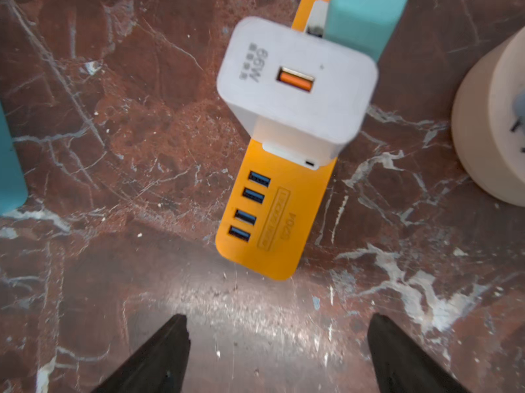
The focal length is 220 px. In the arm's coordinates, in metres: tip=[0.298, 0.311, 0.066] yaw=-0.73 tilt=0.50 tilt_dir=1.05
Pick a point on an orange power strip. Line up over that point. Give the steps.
Orange power strip: at (270, 218)
Going straight down, the gripper lands at: (289, 278)
Error right in the image ≈ -0.009 m
Error up in the image ≈ 0.040 m
Image right, in the arm's axes = (cos(yaw), sin(yaw)) = (cos(-0.73), sin(-0.73)) = (0.745, -0.667)
Image up, in the arm's axes = (-sin(yaw), cos(yaw)) = (0.667, 0.745)
Move = error right × image right + error up × image up = -0.009 × (0.745, -0.667) + 0.040 × (0.667, 0.745) = (0.020, 0.036) m
New position = tip + move = (0.298, 0.311) + (0.020, 0.036) = (0.318, 0.347) m
Length of the move = √(0.020² + 0.036²) = 0.041 m
Lined up before moving (within 0.02 m)? 0.041 ≥ 0.02, so no
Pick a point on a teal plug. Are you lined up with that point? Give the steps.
Teal plug: at (363, 24)
Going straight down, the gripper lands at: (289, 278)
Error right in the image ≈ 0.030 m
Error up in the image ≈ 0.109 m
Image right, in the arm's axes = (cos(yaw), sin(yaw)) = (cos(-0.73), sin(-0.73)) = (0.745, -0.667)
Image up, in the arm's axes = (-sin(yaw), cos(yaw)) = (0.667, 0.745)
Move = error right × image right + error up × image up = 0.030 × (0.745, -0.667) + 0.109 × (0.667, 0.745) = (0.095, 0.061) m
New position = tip + move = (0.298, 0.311) + (0.095, 0.061) = (0.393, 0.372) m
Length of the move = √(0.095² + 0.061²) = 0.113 m
Lined up (within 0.02 m)? 0.113 ≥ 0.02, so no
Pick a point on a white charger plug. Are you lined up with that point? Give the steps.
White charger plug: at (298, 81)
Going straight down, the gripper lands at: (289, 278)
Error right in the image ≈ 0.008 m
Error up in the image ≈ 0.086 m
Image right, in the arm's axes = (cos(yaw), sin(yaw)) = (cos(-0.73), sin(-0.73)) = (0.745, -0.667)
Image up, in the arm's axes = (-sin(yaw), cos(yaw)) = (0.667, 0.745)
Move = error right × image right + error up × image up = 0.008 × (0.745, -0.667) + 0.086 × (0.667, 0.745) = (0.063, 0.059) m
New position = tip + move = (0.298, 0.311) + (0.063, 0.059) = (0.361, 0.370) m
Length of the move = √(0.063² + 0.059²) = 0.086 m
Lined up (within 0.02 m)? 0.086 ≥ 0.02, so no
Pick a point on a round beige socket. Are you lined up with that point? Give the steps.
Round beige socket: at (502, 136)
Going straight down, the gripper lands at: (289, 278)
Error right in the image ≈ 0.113 m
Error up in the image ≈ 0.082 m
Image right, in the arm's axes = (cos(yaw), sin(yaw)) = (cos(-0.73), sin(-0.73)) = (0.745, -0.667)
Image up, in the arm's axes = (-sin(yaw), cos(yaw)) = (0.667, 0.745)
Move = error right × image right + error up × image up = 0.113 × (0.745, -0.667) + 0.082 × (0.667, 0.745) = (0.139, -0.014) m
New position = tip + move = (0.298, 0.311) + (0.139, -0.014) = (0.437, 0.297) m
Length of the move = √(0.139² + (-0.014)²) = 0.140 m
Lined up (within 0.02 m)? 0.140 ≥ 0.02, so no
